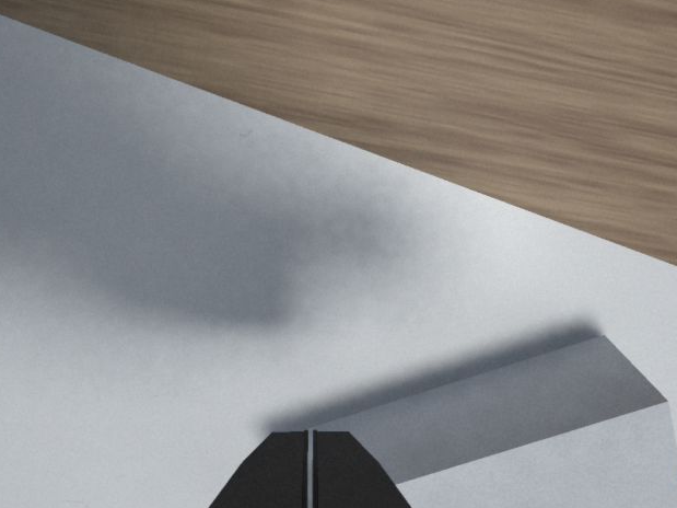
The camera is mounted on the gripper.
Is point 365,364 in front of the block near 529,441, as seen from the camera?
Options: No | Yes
No
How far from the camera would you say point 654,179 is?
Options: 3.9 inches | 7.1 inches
7.1 inches
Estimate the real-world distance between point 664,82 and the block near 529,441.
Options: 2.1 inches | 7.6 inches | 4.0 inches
4.0 inches
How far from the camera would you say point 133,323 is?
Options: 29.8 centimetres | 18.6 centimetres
18.6 centimetres
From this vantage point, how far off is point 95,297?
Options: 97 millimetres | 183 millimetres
183 millimetres
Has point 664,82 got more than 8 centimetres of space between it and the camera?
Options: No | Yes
Yes
